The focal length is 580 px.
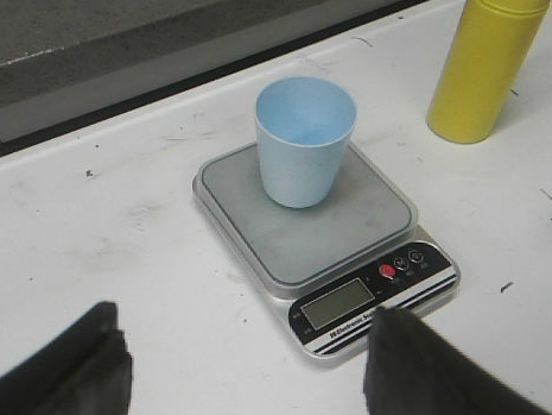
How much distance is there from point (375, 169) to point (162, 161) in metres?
0.199

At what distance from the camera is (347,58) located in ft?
2.180

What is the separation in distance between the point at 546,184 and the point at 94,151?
0.425 meters

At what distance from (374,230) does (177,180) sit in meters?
0.188

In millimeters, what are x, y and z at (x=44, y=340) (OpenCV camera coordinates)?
(-171, 98, 427)

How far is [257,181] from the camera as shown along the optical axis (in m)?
0.486

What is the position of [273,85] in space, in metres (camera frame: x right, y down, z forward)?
(-0.002, -0.091, 0.433)

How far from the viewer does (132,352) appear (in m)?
0.423

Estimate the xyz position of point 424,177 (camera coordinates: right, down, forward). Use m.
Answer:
(0.138, -0.028, 0.551)

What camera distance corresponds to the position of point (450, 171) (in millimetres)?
558

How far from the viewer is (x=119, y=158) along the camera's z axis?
0.547 metres

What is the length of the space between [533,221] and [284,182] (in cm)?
23.7

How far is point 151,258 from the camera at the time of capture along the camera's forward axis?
0.477 meters

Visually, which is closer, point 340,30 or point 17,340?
point 17,340

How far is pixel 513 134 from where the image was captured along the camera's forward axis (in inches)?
23.43

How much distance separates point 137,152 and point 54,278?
0.150m

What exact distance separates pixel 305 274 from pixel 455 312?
0.409 ft

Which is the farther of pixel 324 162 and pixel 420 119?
pixel 420 119

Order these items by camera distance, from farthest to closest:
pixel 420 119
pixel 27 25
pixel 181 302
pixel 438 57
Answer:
pixel 438 57
pixel 420 119
pixel 27 25
pixel 181 302

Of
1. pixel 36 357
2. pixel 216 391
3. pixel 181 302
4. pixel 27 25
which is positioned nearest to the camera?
pixel 36 357

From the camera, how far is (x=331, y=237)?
45.5cm

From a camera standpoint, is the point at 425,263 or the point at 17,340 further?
the point at 425,263

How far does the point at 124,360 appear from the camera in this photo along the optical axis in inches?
4.42
